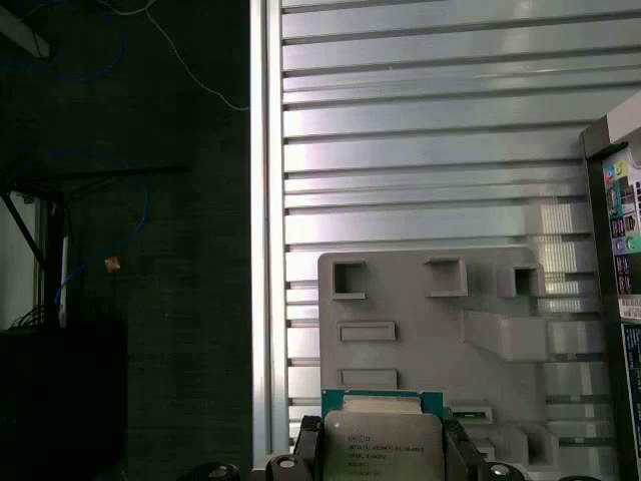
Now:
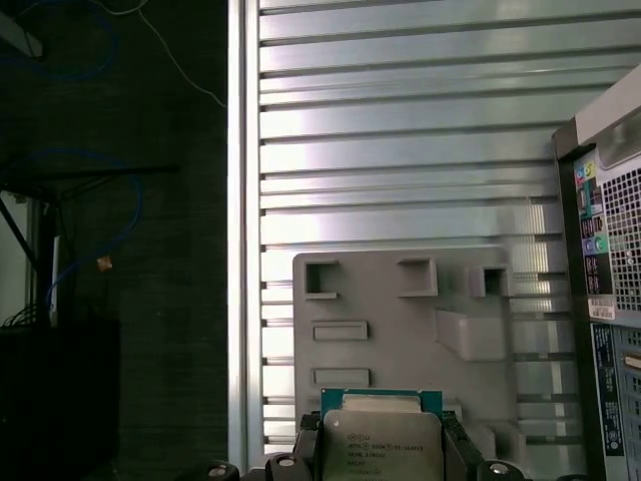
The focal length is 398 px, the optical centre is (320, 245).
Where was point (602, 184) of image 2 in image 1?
[635, 183]
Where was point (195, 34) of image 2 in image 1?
[203, 34]
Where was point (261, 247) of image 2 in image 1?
[286, 246]
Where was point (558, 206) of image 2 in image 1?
[586, 206]
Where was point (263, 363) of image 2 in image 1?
[288, 364]
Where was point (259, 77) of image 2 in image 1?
[282, 76]
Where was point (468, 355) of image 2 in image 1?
[509, 355]
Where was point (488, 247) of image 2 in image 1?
[517, 246]
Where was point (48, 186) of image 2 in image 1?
[56, 187]
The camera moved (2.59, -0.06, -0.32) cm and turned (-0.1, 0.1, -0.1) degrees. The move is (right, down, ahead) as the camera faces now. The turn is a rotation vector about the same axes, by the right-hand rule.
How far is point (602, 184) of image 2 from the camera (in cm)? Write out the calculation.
In image 1: (635, 183)
Lens distortion: small
Corrected for the turn = (635, 183) rotated by (0.1, -0.1, 0.1) degrees = (634, 183)
Parallax in x = 634 - 602 = 32 px
Pixels from centre = 634 - 320 = 314 px
Depth = (focal length * move right - pixels from centre * move ahead) / parallax = (398 * 2.59 - 314 * (-0.32)) / 32 = (1030.82 - (-100.48)) / 32 = 1131.3 / 32 = 35.4 cm
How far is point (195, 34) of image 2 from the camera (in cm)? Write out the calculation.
In image 1: (203, 34)
Lens distortion: small
Corrected for the turn = (203, 34) rotated by (0.1, -0.1, 0.1) degrees = (203, 33)
Parallax in x = 203 - 195 = 8 px, too small to triangulate
Depth: about 137.7 cm
